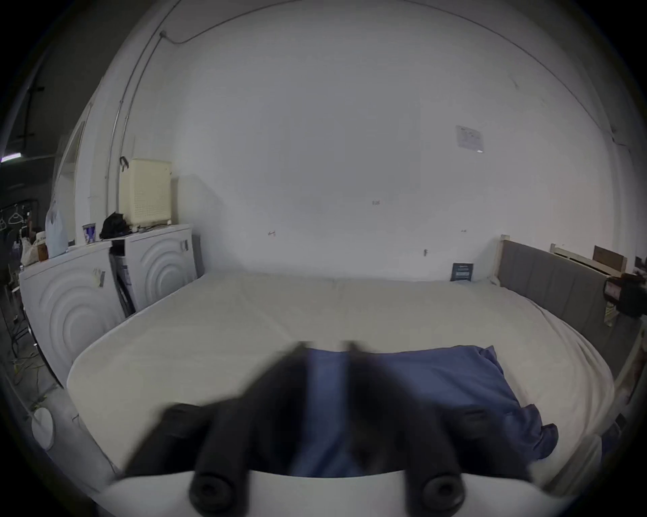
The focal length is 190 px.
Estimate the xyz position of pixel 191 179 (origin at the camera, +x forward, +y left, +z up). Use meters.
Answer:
(1.191, 1.037, 0.624)

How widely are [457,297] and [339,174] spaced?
956 mm

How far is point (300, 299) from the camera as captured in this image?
0.846m

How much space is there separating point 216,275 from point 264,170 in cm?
73.8

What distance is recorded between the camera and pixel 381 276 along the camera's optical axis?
117.2 cm

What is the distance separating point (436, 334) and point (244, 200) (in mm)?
1290

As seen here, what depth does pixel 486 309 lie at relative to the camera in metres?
0.667

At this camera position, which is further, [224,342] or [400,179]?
[400,179]

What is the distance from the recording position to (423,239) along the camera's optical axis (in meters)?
1.085

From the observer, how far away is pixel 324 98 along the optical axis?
94.3 centimetres

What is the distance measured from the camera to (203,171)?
3.824 ft

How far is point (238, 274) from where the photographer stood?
1.130m

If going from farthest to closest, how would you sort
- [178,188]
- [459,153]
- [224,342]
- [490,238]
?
[178,188], [490,238], [459,153], [224,342]

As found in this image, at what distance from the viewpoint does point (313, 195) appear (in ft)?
3.655

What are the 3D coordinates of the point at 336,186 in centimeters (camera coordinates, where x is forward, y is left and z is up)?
(108.4, -7.2, 42.7)

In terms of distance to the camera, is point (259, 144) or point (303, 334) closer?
point (303, 334)

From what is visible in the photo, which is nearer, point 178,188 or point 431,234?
point 431,234

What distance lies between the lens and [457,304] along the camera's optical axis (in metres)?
0.763

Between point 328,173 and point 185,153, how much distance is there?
121.8cm

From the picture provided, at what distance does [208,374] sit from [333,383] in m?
0.324

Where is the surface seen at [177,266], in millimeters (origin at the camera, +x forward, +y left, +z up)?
(1026, 959, -50)

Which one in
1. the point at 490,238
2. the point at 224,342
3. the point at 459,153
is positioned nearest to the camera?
the point at 224,342

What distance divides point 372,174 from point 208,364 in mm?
1174
